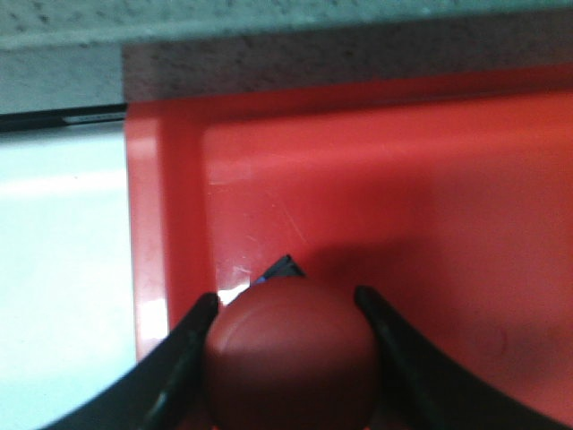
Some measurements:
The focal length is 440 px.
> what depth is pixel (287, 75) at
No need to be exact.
From where the picture was taken, pixel (287, 75) is about 132 mm away.
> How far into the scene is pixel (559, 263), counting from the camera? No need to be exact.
The camera's distance to pixel (559, 263) comes out to 187 mm.
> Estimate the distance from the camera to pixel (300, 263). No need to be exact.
From the lens, pixel (300, 263) is about 186 mm away.
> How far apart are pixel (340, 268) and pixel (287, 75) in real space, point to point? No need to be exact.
The straight-line distance between pixel (340, 268) and pixel (287, 75) is 88 mm.
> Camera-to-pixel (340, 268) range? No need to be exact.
Pixel (340, 268) lies at roughly 186 mm from the camera.
